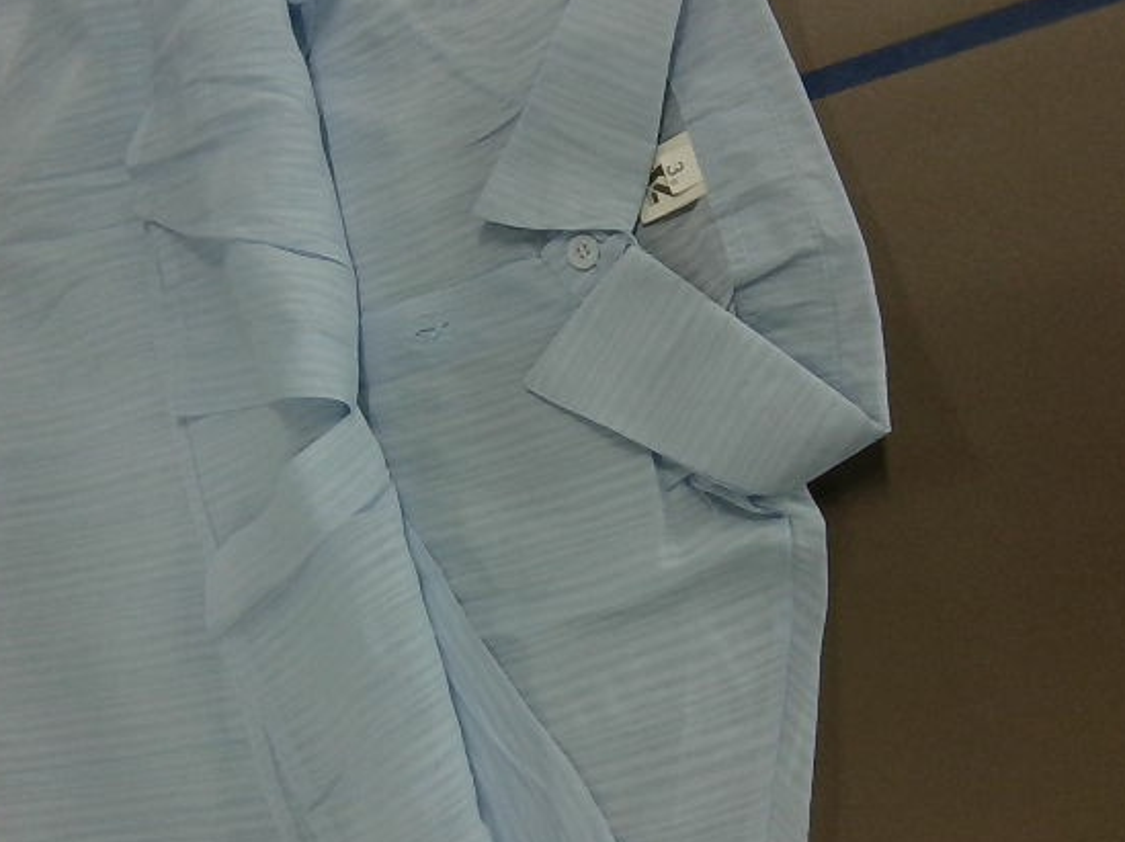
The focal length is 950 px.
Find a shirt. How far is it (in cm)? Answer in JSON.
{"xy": [382, 525], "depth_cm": 35.4}
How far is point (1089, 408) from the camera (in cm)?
27.7
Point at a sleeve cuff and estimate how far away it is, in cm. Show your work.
Pixel: (646, 361)
Edges: (573, 311), (812, 477)
Apparent span = √((812 - 573)² + (477 - 311)²) = 291 px
Physical span ≈ 10.0 cm
Depth = focal length × physical span / apparent span = 950 × 10.0 / 291 = 32.6 cm
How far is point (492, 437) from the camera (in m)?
0.343
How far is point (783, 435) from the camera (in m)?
0.296
